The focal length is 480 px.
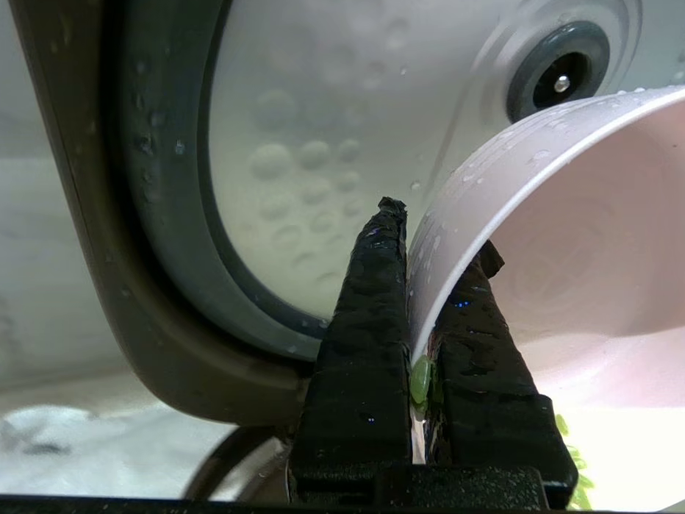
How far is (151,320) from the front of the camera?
5.82 inches

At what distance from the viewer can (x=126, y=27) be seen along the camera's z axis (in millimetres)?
102

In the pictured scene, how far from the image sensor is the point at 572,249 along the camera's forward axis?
0.535 ft

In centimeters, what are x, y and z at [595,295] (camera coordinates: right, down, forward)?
(9.1, 1.4, 17.0)

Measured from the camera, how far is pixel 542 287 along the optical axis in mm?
170

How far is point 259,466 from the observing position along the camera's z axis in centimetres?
22.9

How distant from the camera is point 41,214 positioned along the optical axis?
0.333 metres

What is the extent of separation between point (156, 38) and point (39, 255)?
0.298 meters

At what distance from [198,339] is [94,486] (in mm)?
245

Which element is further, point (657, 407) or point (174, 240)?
point (657, 407)

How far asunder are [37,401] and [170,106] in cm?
37.1

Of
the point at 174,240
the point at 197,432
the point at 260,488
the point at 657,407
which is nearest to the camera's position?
the point at 174,240

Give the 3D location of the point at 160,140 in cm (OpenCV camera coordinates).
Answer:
(-4.4, -2.8, 11.8)

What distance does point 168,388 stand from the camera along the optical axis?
17.1 centimetres

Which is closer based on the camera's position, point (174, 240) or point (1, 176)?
point (174, 240)

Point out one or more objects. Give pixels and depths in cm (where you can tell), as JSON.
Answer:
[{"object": "bowl", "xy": [628, 248], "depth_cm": 16.2}, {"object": "lid", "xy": [305, 137]}]

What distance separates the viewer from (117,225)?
127 mm

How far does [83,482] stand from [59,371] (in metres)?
0.097
